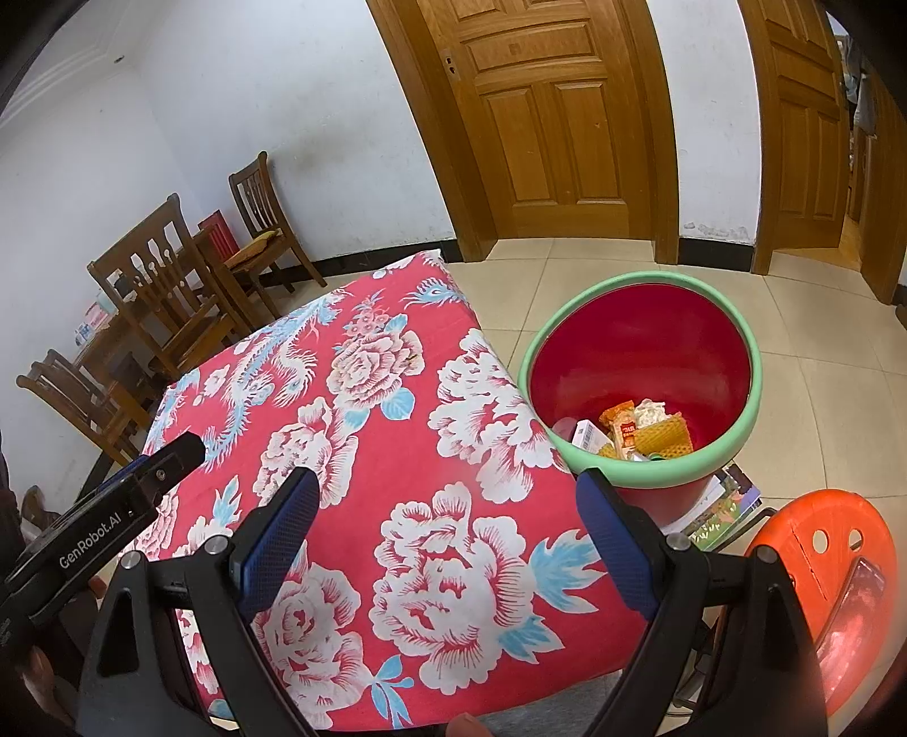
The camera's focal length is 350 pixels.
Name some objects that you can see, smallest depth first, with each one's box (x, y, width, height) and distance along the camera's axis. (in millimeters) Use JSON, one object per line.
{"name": "red floral tablecloth", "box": [134, 252, 509, 478], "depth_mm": 196}
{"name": "magazine", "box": [662, 463, 100, 87], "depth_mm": 363}
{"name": "white small box", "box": [571, 420, 43, 35], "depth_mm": 445}
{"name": "orange snack wrapper", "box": [611, 406, 26, 54], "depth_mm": 454}
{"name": "brown wooden chair", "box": [226, 151, 101, 168], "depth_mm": 1577}

